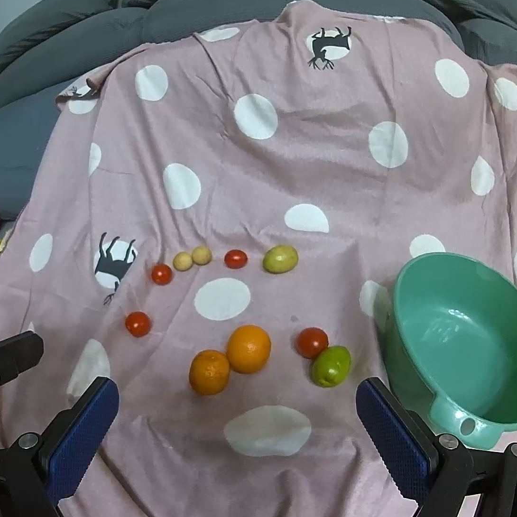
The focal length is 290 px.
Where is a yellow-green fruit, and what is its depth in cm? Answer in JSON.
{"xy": [281, 258], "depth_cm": 36.2}
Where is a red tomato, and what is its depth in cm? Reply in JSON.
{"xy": [311, 341], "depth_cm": 27.3}
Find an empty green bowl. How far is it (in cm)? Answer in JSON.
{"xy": [472, 388], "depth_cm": 22.9}
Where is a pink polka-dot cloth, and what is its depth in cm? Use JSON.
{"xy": [287, 170], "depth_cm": 40.0}
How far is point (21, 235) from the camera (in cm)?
43.5
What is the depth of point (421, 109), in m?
0.30
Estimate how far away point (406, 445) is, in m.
0.07
